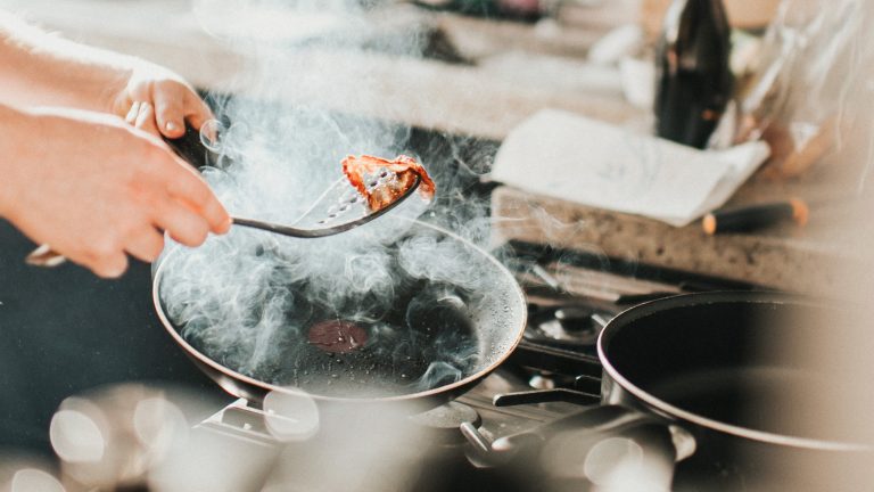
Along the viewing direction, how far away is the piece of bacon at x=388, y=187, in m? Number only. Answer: 0.924
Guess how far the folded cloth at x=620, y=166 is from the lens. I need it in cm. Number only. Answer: 122.4
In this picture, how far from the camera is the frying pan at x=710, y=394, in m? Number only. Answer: 0.860
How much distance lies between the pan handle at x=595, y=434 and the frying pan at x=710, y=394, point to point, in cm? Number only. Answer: 18.9
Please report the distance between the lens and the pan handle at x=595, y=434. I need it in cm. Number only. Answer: 70.1
